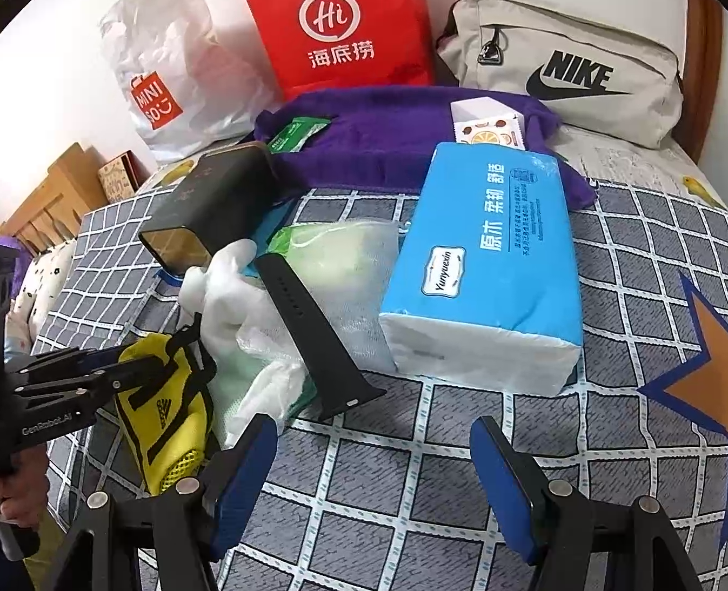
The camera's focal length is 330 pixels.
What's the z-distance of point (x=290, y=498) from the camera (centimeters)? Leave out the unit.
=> 14.5
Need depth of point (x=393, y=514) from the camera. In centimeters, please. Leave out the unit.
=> 13.2
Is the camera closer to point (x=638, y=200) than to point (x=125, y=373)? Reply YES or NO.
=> NO.
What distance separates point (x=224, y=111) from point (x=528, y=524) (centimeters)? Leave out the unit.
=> 56.2
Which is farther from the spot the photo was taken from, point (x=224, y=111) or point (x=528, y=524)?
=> point (x=224, y=111)
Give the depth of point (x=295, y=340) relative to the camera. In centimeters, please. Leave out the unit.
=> 16.1
